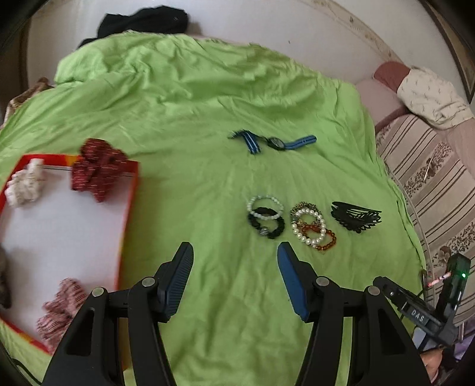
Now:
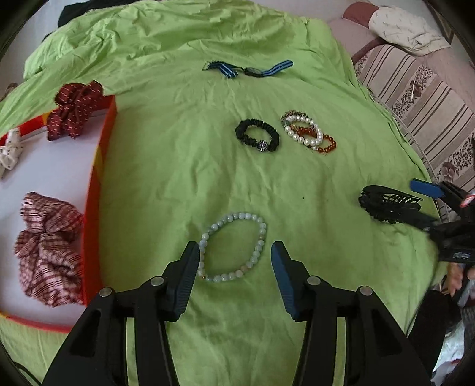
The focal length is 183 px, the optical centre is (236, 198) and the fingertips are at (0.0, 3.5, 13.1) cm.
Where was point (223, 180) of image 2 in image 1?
[225, 281]
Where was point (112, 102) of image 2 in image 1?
[136, 170]
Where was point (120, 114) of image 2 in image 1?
[143, 183]
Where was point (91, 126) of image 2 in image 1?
[115, 189]
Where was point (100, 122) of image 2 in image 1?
[123, 188]
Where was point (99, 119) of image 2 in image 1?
[122, 180]
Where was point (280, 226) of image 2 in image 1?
[264, 321]
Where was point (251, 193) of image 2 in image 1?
[246, 293]
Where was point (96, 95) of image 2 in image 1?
[121, 166]
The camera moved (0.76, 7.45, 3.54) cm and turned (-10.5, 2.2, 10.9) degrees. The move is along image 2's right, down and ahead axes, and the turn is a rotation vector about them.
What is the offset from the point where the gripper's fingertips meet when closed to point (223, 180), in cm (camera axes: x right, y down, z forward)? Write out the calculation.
Same point in image 1: (225, 281)
Lens distortion: too large to triangulate
Estimated depth ≈ 16.7 cm
Right of the camera = (x − centre x) × depth ÷ focal length = (223 − 236) × 16.7 ÷ 183 = -1.2 cm
Down from the camera = (y − centre y) × depth ÷ focal length = (180 − 198) × 16.7 ÷ 183 = -1.6 cm
From the fingertips = (right, down, depth) − fingertips = (-1.2, -1.6, 16.7) − (0.0, 3.5, 13.1) = (-1.2, -5.1, 3.6) cm
If I closed now, would that point be between the fingertips? no
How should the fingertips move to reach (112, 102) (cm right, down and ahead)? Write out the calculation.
Same point in image 1: (136, 170)
Lens distortion: too large to triangulate
Estimated depth ≈ 16.3 cm
Right of the camera ≈ -15.3 cm
Down from the camera ≈ -11.8 cm
From the fingertips = (right, down, depth) − fingertips = (-15.3, -11.8, 16.3) − (0.0, 3.5, 13.1) = (-15.3, -15.3, 3.2) cm
If I closed now, would that point be between the fingertips? no
